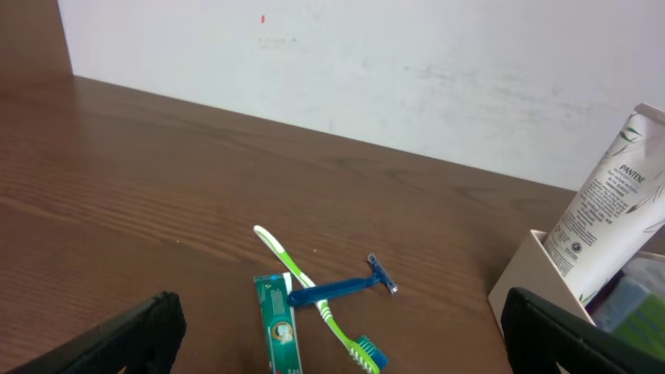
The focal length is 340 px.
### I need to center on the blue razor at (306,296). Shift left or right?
left

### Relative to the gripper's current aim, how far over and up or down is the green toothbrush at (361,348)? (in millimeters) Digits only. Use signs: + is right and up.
[20, -154]

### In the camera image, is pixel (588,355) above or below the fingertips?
below

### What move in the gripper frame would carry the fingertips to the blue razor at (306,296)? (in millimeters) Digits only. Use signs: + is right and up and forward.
[-24, -136, 145]

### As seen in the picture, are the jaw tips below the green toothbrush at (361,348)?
no

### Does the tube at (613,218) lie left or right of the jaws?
right

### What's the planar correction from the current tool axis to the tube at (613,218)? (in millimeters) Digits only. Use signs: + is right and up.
[201, -54]

